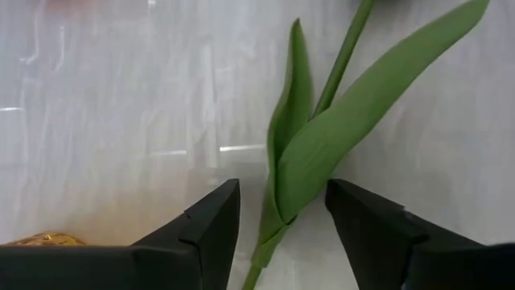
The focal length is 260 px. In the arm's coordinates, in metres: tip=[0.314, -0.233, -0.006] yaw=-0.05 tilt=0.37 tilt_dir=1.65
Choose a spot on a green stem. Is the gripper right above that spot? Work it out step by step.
Green stem: at (362, 15)
Spot straight below the gripper: (283, 193)
Gap right in the picture ≈ 0.032 m
Gap up in the picture ≈ 0.073 m
Picture right, in the arm's axes = (cos(yaw), sin(yaw)) = (cos(-0.05), sin(-0.05)) = (0.999, -0.050)
Picture up, in the arm's axes = (-sin(yaw), cos(yaw)) = (0.050, 0.999)
Move = gap right × picture right + gap up × picture up = 0.032 × (0.999, -0.050) + 0.073 × (0.050, 0.999) = (0.036, 0.071) m
New position = tip + move = (0.314, -0.233) + (0.036, 0.071) = (0.350, -0.162) m
Distance to move = √(0.036² + 0.071²) = 0.080 m
Lined up (within 0.02 m)? 0.080 ≥ 0.02, so no
